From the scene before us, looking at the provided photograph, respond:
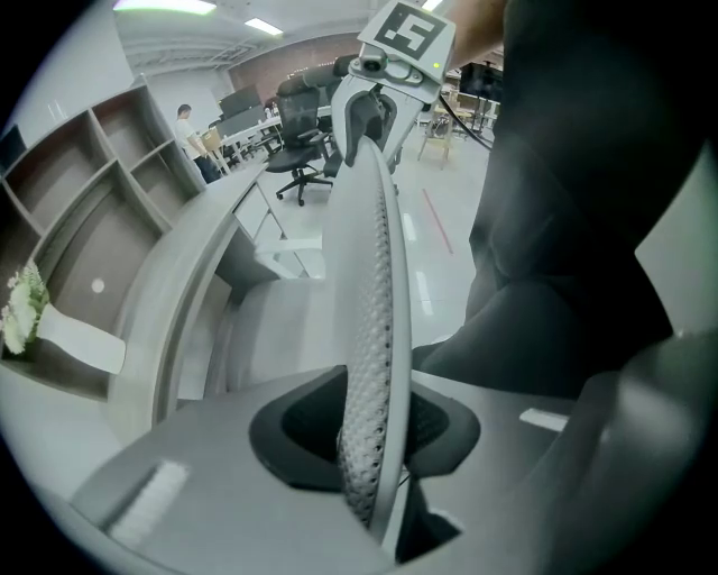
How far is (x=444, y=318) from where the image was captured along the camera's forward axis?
36.39 inches

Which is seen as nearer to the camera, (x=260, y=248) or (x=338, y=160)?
(x=260, y=248)

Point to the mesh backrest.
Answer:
(370, 282)

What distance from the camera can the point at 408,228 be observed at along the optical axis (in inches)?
50.94

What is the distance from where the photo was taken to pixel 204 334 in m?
0.598

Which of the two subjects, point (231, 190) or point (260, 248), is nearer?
point (231, 190)

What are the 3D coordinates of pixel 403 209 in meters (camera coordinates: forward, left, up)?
(1.420, -0.402, 0.699)

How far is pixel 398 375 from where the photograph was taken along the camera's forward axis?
6.7 centimetres

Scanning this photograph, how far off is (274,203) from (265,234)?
1.347 metres

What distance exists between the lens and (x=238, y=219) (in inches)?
18.72

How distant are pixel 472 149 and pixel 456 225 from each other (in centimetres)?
248.5

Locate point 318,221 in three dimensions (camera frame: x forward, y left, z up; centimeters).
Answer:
(141.8, 35.8, 57.6)

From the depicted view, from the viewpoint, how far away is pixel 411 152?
2115 millimetres

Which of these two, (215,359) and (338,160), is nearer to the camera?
(215,359)

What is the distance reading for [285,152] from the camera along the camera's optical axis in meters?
1.381

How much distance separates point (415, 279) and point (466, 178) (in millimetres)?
1749

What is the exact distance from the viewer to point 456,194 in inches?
59.40

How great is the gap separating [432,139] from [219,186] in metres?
2.526
